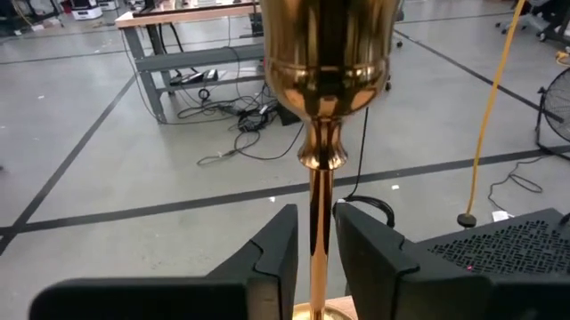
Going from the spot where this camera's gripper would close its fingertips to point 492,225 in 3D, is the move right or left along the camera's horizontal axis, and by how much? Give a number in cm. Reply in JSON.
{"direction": "right", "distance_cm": 51.3}

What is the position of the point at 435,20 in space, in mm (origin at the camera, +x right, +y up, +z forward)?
(2300, 2202, 4418)

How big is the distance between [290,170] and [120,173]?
113.2 cm

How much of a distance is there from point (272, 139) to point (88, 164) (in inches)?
51.87

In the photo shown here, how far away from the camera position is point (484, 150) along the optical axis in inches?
74.13

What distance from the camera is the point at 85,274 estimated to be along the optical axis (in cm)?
130.7

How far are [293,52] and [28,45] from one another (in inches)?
259.53

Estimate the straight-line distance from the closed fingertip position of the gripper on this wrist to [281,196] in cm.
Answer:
153.3

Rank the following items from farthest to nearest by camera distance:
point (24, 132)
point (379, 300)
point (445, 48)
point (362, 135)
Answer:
point (445, 48), point (24, 132), point (362, 135), point (379, 300)

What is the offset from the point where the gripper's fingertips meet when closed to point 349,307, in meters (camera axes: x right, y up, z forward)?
(0.029, -0.071, 0.069)

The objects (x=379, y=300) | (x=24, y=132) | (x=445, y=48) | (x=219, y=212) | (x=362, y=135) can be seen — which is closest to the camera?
(x=379, y=300)

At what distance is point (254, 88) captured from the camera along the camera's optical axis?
2.73m

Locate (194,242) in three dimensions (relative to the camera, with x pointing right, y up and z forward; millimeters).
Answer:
(-456, -391, 1415)

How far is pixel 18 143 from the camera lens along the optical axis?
2.32 metres

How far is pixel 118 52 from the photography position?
418.8 centimetres

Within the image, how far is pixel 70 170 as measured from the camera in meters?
1.97

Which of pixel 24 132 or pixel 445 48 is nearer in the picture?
pixel 24 132

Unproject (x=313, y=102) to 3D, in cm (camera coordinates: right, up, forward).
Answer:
(0.7, 1.6, 7.7)

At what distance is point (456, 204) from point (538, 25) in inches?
144.33

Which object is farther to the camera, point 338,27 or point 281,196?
point 281,196

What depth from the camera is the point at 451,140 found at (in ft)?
6.47

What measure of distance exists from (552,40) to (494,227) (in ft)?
13.69

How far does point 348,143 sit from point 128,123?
1.84 metres

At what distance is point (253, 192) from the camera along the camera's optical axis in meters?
1.67

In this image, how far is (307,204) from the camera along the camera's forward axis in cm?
156.2

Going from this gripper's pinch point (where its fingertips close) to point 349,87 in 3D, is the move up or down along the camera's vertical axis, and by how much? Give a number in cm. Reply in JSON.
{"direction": "up", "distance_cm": 3.8}

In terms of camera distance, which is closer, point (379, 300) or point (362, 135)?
point (379, 300)
